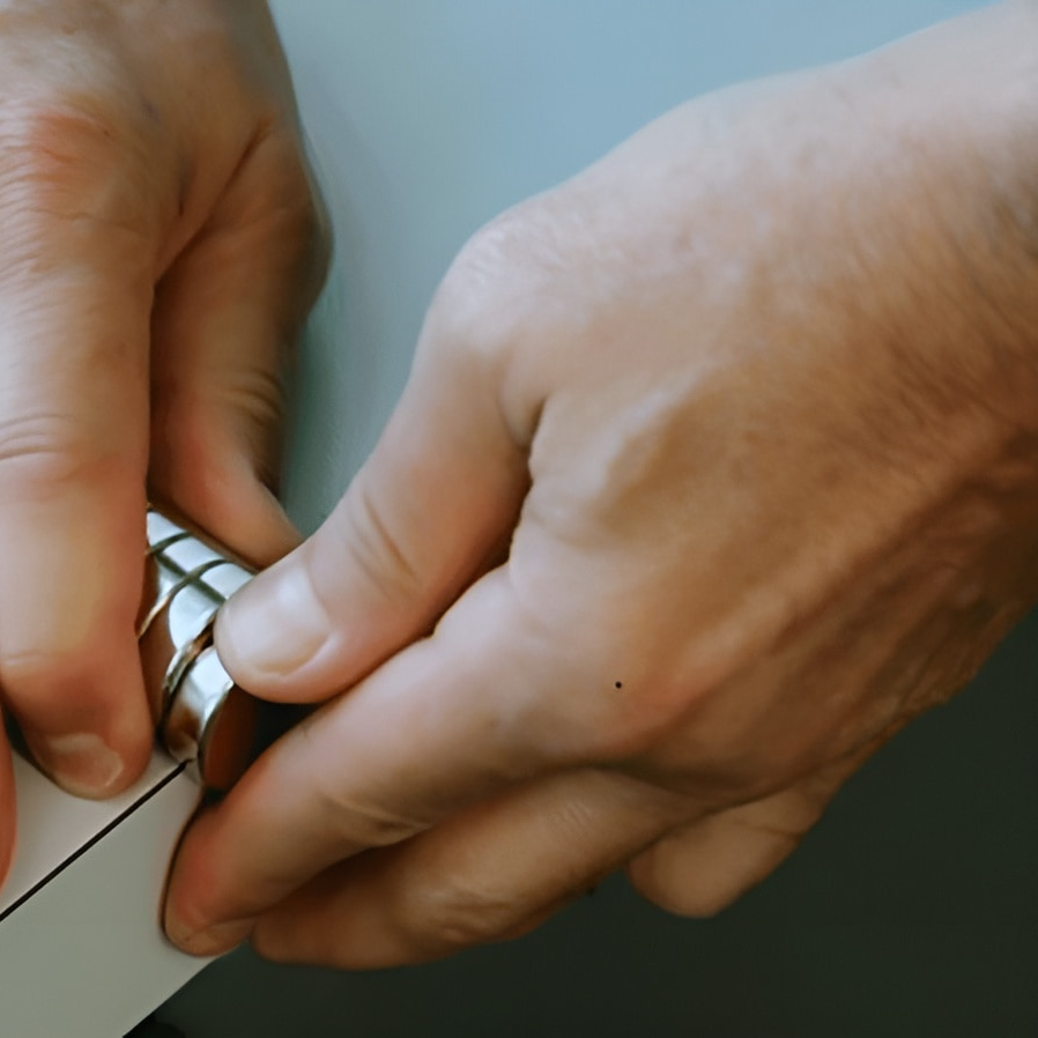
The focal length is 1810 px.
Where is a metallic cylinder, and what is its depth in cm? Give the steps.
Location: (192, 658)
Endpoints: (158, 512), (225, 790)
Size in pixels = sqrt((225 - 158)^2 + (790 - 512)^2) = 286 px
Actual size: about 3.4 cm
Depth = focal length * actual size / size in pixels = 1810 * 3.4 / 286 = 21.5 cm
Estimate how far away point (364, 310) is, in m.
0.272
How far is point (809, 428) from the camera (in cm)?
18.5
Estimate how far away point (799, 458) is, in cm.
18.6
